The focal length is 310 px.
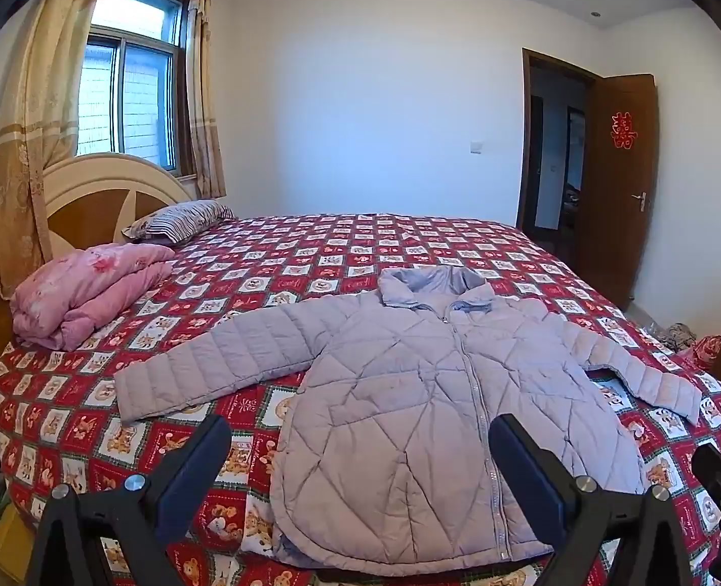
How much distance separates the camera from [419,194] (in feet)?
7.856

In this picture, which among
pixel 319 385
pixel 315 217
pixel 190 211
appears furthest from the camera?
pixel 315 217

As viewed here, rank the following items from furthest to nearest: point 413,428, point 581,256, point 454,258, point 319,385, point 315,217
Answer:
1. point 581,256
2. point 315,217
3. point 454,258
4. point 319,385
5. point 413,428

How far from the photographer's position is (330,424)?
35.7 centimetres

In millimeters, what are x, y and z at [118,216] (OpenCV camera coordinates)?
(-1151, -407, 1138)

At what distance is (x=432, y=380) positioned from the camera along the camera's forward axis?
1.325ft

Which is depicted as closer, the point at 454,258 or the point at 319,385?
the point at 319,385

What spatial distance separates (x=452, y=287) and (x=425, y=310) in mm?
146

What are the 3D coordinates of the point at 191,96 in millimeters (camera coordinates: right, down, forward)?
(-1114, -1353, 1565)

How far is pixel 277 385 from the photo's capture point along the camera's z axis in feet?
1.518

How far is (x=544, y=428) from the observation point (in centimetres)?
31.2

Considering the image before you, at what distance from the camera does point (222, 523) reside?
0.815 ft

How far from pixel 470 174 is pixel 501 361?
2284 mm

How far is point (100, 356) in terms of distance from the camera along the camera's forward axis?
1.636ft

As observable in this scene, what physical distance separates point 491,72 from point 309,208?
6.366ft

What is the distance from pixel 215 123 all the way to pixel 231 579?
244.2 centimetres

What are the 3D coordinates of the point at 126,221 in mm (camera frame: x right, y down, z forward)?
(-1149, -390, 1204)

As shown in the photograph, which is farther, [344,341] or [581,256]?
[581,256]

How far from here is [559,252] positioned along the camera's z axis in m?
3.397

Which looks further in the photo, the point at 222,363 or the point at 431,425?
the point at 222,363

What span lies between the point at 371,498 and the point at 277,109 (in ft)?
8.350

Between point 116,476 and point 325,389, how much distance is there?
0.335 m

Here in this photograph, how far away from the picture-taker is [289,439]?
0.337 metres
